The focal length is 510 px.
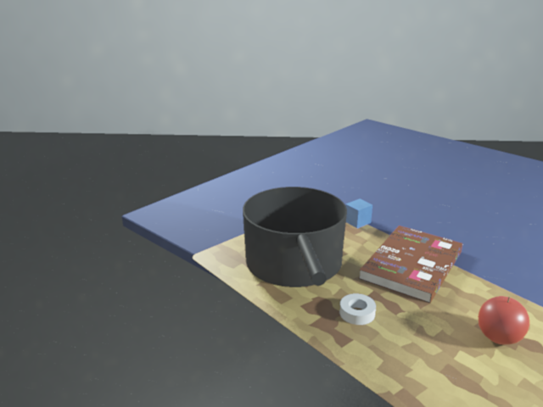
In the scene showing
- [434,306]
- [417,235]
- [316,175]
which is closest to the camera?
[434,306]

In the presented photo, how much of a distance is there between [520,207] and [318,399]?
90.1 centimetres

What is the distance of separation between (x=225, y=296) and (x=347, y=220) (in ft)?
3.741

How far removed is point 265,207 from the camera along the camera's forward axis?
1.062m

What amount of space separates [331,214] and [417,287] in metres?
0.237

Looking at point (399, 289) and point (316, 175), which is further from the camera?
point (316, 175)

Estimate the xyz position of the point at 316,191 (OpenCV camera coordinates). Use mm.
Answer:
(92, -25, 1053)

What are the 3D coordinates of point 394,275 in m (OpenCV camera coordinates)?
(0.228, 0.133, 0.936)

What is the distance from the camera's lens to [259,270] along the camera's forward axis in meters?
0.957

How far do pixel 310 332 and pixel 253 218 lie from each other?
296mm

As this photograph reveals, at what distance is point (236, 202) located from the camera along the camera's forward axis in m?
1.260

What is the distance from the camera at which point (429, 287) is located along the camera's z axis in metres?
0.901

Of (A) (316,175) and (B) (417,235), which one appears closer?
(B) (417,235)

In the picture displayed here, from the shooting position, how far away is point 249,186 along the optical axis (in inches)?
52.96

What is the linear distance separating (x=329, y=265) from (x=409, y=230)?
24.3 cm

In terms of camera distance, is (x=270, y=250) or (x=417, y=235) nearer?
(x=270, y=250)

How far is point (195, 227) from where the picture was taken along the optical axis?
1.147 meters

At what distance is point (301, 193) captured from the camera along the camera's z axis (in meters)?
1.067

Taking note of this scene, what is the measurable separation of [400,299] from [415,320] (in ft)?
0.191

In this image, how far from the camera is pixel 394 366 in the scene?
758mm

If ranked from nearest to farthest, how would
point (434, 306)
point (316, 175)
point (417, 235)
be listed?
point (434, 306) → point (417, 235) → point (316, 175)

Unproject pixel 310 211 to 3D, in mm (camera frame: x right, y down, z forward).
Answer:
(82, 17, 1078)

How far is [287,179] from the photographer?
138.4 cm
